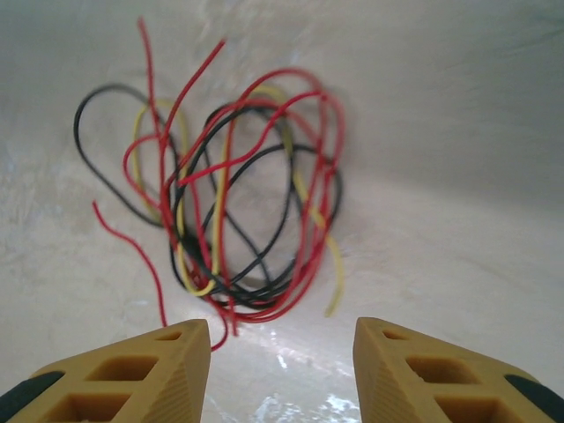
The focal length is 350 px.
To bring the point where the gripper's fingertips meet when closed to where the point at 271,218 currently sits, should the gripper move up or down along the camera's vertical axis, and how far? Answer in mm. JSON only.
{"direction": "up", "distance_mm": 28}

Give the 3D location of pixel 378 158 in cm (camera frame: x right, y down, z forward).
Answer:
(6.0, -3.1, 21.2)

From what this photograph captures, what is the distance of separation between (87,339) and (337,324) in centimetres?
20.0

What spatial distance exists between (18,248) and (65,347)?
9.4cm

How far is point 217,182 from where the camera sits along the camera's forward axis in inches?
9.47

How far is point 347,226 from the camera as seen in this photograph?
217 millimetres

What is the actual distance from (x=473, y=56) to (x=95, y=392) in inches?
9.09

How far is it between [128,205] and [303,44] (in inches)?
6.76

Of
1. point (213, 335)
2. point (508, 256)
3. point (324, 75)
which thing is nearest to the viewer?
point (508, 256)

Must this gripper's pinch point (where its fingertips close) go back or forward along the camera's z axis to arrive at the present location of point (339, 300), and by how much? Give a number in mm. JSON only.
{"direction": "forward", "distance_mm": 125}

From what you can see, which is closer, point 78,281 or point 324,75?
point 324,75

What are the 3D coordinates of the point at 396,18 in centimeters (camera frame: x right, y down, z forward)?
(7.0, -11.6, 20.9)

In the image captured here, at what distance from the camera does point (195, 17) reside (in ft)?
0.810

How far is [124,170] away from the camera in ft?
0.850

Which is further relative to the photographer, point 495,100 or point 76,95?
point 76,95

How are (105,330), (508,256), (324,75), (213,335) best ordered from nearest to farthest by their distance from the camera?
(508,256) < (324,75) < (213,335) < (105,330)

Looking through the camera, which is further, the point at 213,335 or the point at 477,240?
the point at 213,335

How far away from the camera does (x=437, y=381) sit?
0.073 metres

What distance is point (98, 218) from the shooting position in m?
0.271

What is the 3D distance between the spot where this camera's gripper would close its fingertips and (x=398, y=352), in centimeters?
3.3

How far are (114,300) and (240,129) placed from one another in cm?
16.3

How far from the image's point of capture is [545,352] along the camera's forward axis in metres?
0.187

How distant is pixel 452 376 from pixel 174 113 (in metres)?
0.228

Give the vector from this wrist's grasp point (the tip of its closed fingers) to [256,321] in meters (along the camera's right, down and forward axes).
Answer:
(-0.016, 0.038, 0.131)

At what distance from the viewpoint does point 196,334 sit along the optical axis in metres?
0.082

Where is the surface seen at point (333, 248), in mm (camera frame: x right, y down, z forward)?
(34, 24, 219)

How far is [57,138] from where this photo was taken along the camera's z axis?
0.283 meters
